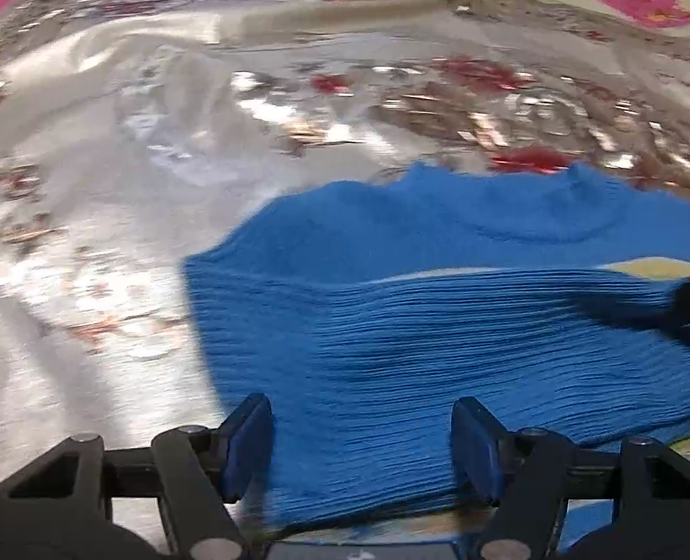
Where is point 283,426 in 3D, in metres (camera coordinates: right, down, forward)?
(-0.022, 0.051, 0.165)

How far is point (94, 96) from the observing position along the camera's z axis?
0.32m

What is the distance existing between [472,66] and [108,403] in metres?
0.43

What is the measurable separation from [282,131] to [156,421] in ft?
0.69

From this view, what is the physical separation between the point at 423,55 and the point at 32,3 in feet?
1.90

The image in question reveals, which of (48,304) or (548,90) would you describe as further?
(548,90)

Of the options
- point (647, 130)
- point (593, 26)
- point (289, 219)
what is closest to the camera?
point (289, 219)

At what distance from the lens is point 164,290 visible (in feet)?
0.69

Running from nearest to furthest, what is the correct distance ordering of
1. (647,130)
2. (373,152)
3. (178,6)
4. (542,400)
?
(542,400) < (373,152) < (647,130) < (178,6)

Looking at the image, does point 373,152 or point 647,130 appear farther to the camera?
point 647,130

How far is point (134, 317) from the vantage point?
0.652 ft

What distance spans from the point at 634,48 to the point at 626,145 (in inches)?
16.23

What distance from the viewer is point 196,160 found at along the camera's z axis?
280 mm

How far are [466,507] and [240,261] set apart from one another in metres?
0.14

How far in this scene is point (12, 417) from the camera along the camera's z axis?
0.15m

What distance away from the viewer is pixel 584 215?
0.27m

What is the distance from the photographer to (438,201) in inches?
10.32

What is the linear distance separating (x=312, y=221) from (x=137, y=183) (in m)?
0.11

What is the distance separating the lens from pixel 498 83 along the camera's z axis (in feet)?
1.35

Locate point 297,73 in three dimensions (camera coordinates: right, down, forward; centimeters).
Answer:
(-4.0, -16.7, 37.3)

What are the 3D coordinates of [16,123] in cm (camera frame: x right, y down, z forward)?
(-23.7, -11.3, 28.3)

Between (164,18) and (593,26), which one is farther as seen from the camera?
(593,26)

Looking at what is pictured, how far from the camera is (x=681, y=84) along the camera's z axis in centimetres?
53.4
